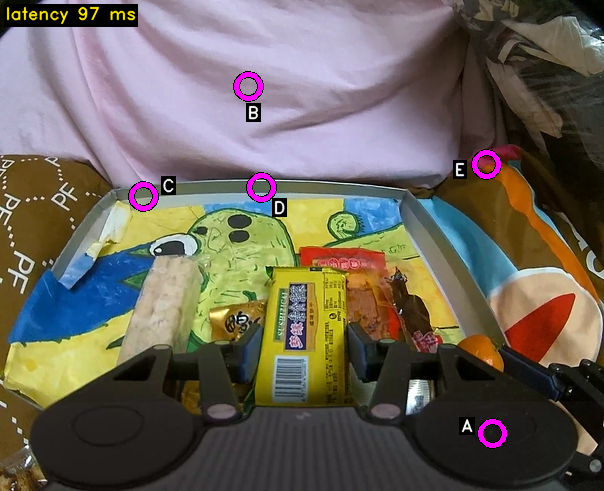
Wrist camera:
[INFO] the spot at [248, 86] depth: 27.1 centimeters
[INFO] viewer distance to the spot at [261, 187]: 29.3 centimeters
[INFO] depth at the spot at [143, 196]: 27.6 centimeters
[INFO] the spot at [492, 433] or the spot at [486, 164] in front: The spot at [492, 433]
